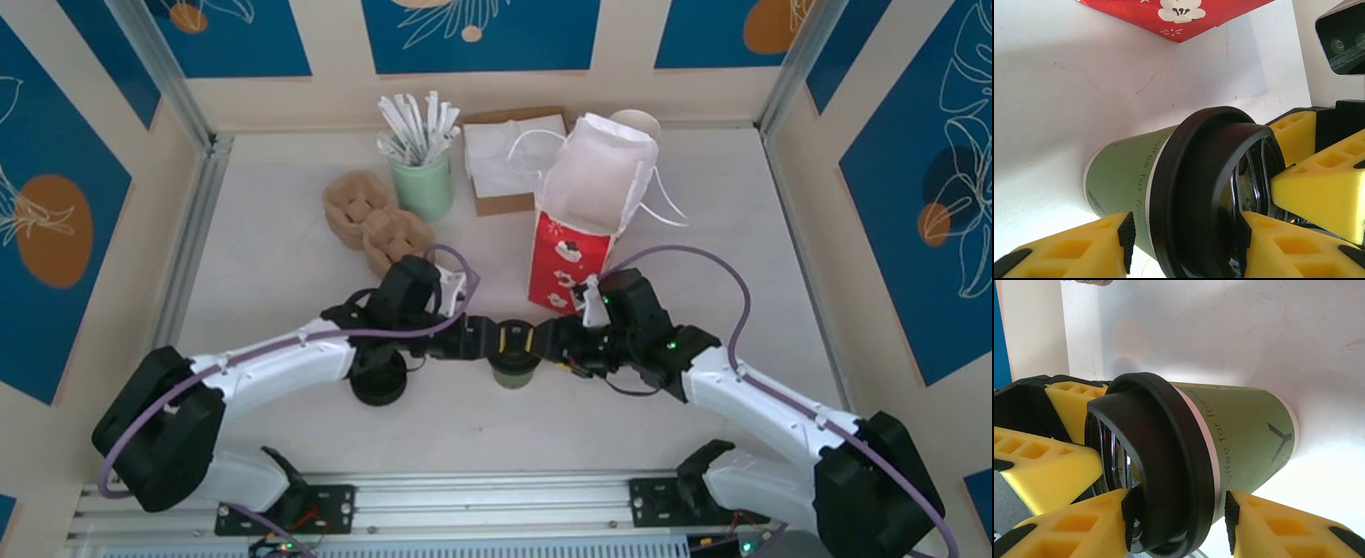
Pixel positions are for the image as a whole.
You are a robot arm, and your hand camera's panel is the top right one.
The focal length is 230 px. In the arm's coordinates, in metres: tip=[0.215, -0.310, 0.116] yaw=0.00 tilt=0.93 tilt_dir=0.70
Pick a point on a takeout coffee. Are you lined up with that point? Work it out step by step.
Takeout coffee: pixel (1128, 180)
Spot straight below the gripper: (1183, 223)
Error right in the picture ≈ -0.010 m
Error up in the picture ≈ 0.017 m
Picture right, in the arm's axes = (cos(yaw), sin(yaw)) = (cos(0.00), sin(0.00)) = (1.000, 0.000)
Picture up, in the arm's axes = (-sin(yaw), cos(yaw)) = (0.000, 1.000)
Move = error right × picture right + error up × picture up = -0.010 × (1.000, 0.000) + 0.017 × (0.000, 1.000) = (-0.010, 0.017) m
Goal = tip + move = (0.215, -0.310) + (-0.010, 0.017) = (0.205, -0.293) m
Length of the move = √((-0.010)² + 0.017²) = 0.01972 m
Lined up (within 0.02 m)? 0.01972 < 0.02, so yes
